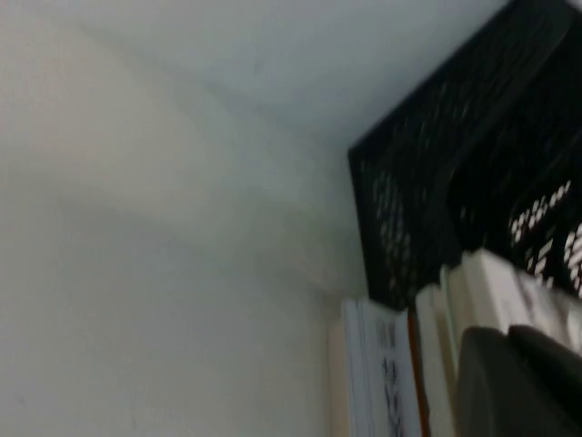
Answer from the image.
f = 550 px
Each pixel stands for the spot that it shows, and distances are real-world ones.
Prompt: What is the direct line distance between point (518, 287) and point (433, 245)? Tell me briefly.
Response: My estimate is 0.110 m.

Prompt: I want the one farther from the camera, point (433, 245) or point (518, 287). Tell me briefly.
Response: Point (433, 245) is deeper.

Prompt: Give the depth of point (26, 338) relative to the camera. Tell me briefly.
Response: 0.318 m.

